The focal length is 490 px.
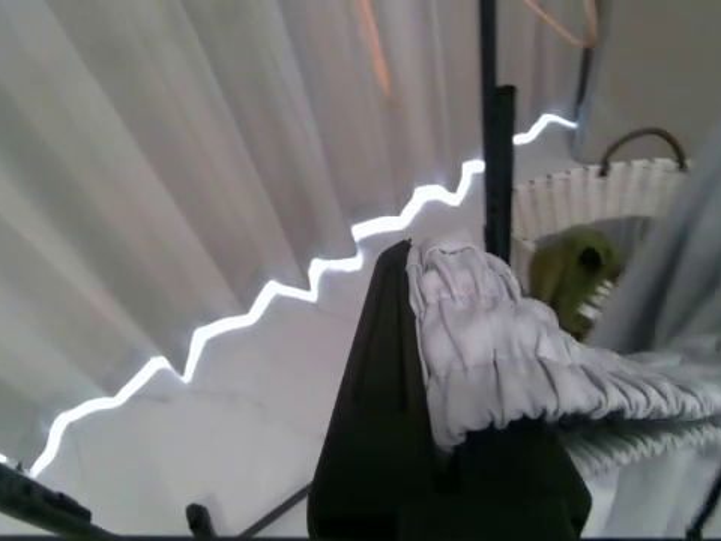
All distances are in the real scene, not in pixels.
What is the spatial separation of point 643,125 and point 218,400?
1467 mm

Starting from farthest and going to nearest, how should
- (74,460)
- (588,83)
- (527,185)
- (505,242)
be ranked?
(588,83), (74,460), (527,185), (505,242)

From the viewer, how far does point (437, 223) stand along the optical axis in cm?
157.8

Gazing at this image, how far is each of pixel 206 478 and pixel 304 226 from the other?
0.694m

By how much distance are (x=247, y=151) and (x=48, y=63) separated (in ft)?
1.371

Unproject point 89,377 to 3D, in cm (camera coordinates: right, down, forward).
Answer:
(-70.7, 28.1, 128.8)

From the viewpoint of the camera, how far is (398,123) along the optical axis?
1416mm

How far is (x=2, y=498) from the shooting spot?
531mm

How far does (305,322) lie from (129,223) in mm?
535

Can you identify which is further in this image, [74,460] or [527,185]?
[74,460]

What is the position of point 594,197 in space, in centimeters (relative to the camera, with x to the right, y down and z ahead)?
(46.2, -14.4, 96.2)

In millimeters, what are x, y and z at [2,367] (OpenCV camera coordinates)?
(-838, 227, 1158)

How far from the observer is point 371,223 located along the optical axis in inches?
61.57

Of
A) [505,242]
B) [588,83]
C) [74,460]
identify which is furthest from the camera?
[588,83]

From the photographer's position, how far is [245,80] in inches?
43.08

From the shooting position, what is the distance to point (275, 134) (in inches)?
47.64

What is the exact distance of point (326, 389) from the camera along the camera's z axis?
1.260m

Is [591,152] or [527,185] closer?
[527,185]

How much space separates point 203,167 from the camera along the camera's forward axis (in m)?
1.152

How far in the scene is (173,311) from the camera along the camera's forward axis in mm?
1319

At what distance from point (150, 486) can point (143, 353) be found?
1.103 ft

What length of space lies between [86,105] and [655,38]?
1435 millimetres
